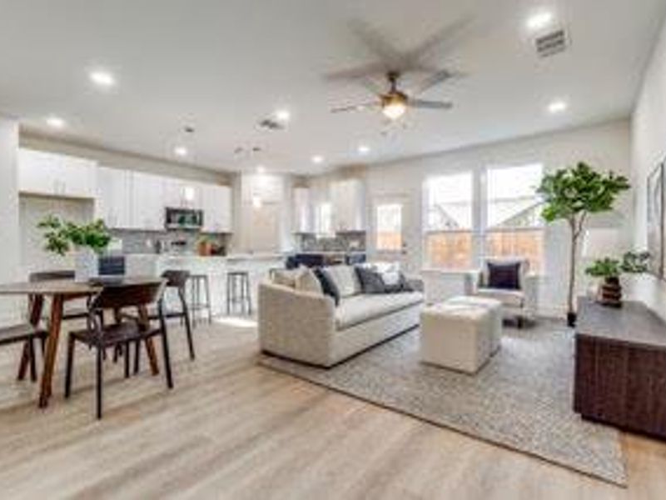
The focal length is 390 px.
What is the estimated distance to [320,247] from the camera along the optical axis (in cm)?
885

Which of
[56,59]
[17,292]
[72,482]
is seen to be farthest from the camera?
[56,59]

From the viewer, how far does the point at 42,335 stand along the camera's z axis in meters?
2.86

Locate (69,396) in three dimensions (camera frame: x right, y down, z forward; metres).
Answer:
(-1.94, 1.08, 2.82)

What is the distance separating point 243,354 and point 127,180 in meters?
4.28

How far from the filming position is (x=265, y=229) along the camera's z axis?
8.51m

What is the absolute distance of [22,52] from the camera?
10.7ft

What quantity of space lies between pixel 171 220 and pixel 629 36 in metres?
6.79

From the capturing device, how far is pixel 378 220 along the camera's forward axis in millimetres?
7893

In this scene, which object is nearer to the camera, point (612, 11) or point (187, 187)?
point (612, 11)

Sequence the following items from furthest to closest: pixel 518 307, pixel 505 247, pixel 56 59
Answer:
1. pixel 505 247
2. pixel 518 307
3. pixel 56 59

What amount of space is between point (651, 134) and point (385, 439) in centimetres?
376

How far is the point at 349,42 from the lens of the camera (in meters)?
3.15

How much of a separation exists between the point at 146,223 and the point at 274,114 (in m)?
3.42

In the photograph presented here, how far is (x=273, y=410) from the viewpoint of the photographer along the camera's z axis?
8.75 ft

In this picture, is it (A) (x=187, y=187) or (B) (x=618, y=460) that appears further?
(A) (x=187, y=187)

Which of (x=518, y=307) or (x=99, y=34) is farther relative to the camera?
(x=518, y=307)

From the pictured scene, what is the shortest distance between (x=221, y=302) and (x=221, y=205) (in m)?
2.76

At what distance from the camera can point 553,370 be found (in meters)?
3.39

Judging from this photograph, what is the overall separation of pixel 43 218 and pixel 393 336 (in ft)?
18.1

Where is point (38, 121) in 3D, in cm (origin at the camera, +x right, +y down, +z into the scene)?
(-391, -171, 507)

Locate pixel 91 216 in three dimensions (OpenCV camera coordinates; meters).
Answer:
(-3.90, -0.54, 6.18)

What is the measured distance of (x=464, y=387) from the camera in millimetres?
3015
